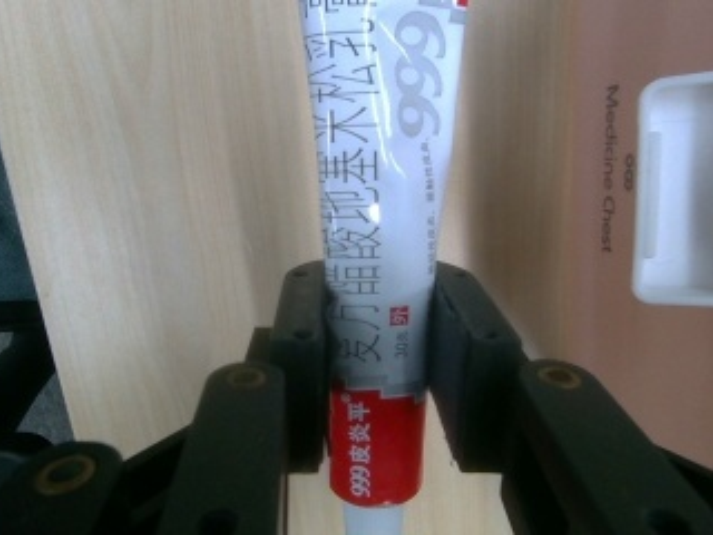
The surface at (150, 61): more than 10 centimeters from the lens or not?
yes

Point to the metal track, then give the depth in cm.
no metal track visible

